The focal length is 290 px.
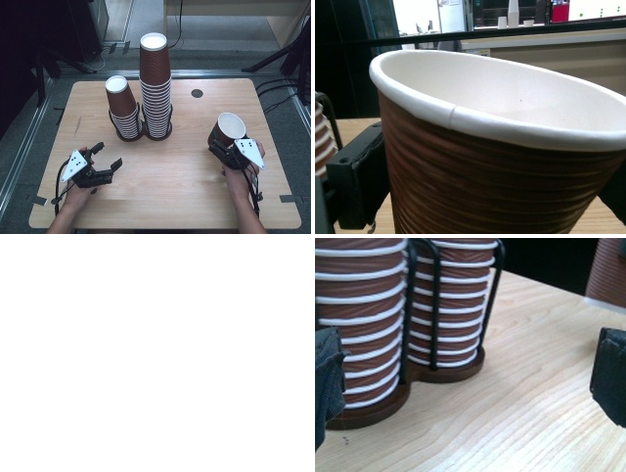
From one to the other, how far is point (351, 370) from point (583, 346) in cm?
30.8

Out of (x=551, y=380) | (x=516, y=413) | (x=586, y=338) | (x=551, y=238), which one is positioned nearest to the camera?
(x=516, y=413)

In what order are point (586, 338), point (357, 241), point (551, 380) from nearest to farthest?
point (357, 241) → point (551, 380) → point (586, 338)

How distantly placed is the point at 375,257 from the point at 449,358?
131 millimetres

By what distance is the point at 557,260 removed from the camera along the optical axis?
1.317m

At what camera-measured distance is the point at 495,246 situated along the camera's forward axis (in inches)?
9.87

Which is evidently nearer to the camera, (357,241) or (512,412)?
(357,241)

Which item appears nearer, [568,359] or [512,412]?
[512,412]

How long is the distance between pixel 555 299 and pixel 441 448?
437 mm

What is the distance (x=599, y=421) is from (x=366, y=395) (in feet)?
0.650

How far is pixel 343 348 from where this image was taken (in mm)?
185

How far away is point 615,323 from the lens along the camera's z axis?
19.69 inches

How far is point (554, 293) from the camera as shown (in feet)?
1.966

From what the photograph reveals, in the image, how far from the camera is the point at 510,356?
0.346 metres

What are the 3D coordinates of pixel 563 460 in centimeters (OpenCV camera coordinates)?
(6.6, 7.6, 22.3)

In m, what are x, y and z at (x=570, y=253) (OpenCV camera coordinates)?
(0.417, -0.429, 1.254)

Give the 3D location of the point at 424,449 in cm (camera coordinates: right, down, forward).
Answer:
(-3.3, 6.7, 20.9)

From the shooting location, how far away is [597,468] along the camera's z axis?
0.221 meters

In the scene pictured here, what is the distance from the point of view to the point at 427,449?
0.210m

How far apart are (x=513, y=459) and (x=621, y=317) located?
1.346 ft

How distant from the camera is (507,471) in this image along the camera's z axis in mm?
205

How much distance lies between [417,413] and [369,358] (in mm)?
66

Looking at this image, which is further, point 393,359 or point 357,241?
point 393,359
